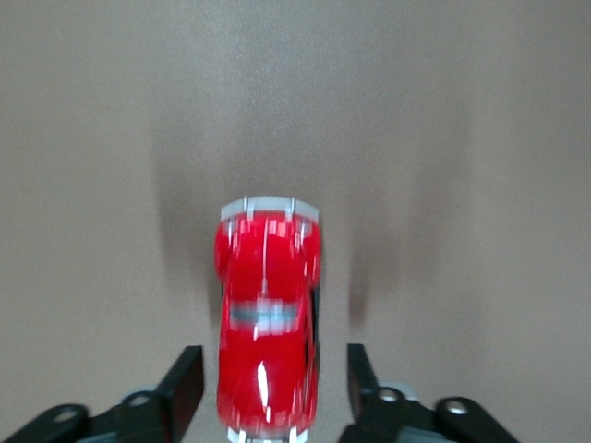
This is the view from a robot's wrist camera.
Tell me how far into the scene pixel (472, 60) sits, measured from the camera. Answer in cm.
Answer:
15.8
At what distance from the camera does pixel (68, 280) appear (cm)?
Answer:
17.2
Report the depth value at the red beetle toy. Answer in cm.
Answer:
13.4
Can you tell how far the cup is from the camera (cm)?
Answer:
Not in the image
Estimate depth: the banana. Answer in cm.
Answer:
Not in view
